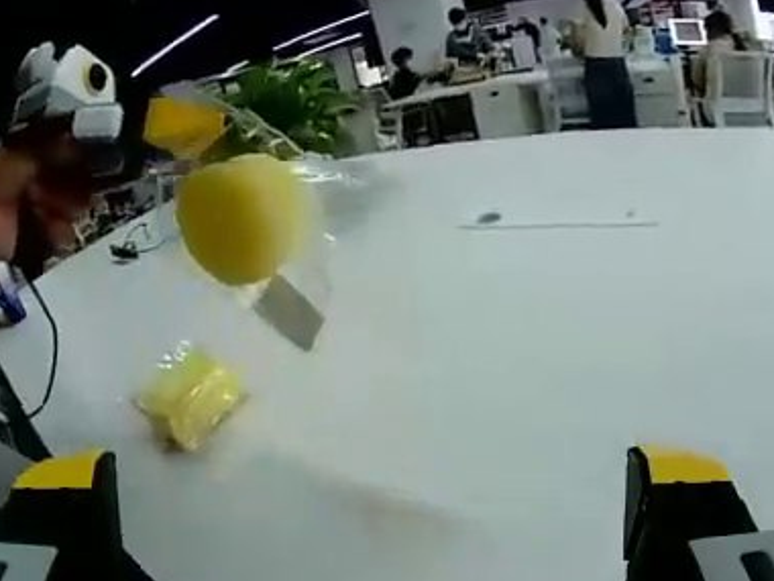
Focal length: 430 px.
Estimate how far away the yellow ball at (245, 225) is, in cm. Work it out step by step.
Actual size: about 7.6 cm
Edges: (245, 153), (245, 286)
Size in pixels = 286 - 153 = 133 px
Distance from the camera = focal length * actual size / size in pixels = 430 * 7.6 / 133 = 24.6 cm
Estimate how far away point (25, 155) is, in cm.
22.0
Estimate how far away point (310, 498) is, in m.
0.267
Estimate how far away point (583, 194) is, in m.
0.614
